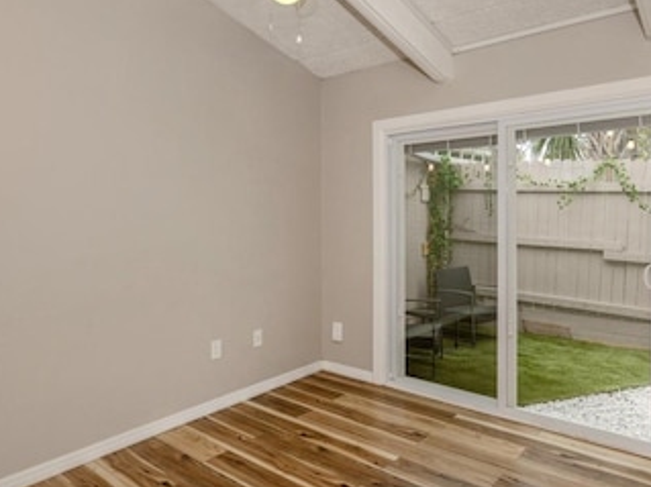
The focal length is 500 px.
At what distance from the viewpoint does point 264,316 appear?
380 centimetres

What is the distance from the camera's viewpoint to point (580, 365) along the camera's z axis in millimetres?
3136

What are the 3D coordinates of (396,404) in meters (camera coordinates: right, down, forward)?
(0.50, 1.16, 3.55)

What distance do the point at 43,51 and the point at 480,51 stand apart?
104 inches

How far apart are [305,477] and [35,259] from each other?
1791 mm

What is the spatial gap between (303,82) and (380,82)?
0.66 meters

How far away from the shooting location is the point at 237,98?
3.55 m

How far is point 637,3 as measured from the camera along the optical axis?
2497mm

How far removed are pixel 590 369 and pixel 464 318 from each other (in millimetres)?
873

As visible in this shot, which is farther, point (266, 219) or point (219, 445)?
point (266, 219)

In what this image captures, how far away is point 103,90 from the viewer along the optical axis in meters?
2.77

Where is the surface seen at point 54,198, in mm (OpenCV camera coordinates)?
(-1435, -235, 2571)

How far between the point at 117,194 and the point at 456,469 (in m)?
2.43

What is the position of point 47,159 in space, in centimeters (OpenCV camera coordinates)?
(-145, -43, 254)

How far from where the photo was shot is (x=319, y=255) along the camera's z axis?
4315mm

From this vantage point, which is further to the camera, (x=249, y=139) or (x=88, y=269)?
(x=249, y=139)

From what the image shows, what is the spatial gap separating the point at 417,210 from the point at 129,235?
6.97ft

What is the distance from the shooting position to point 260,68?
3.72 m

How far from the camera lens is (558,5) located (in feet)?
9.51

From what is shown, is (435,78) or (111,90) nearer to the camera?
(111,90)

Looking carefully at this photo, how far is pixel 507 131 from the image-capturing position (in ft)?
10.8
